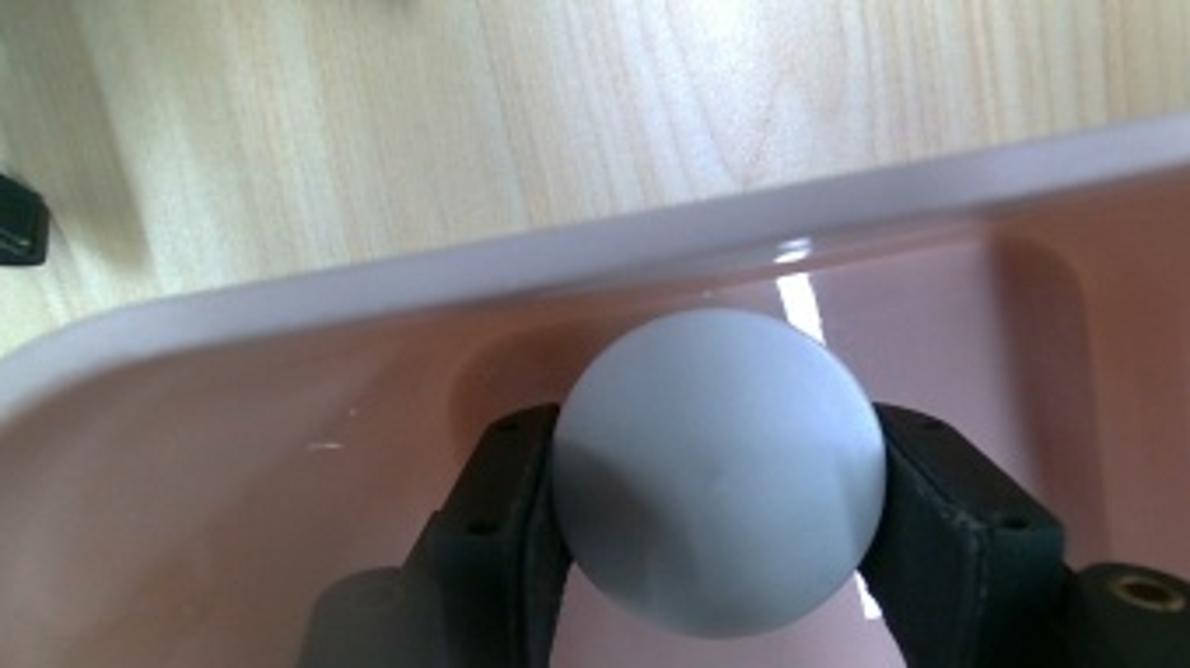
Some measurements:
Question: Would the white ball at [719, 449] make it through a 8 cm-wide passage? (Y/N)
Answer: Y

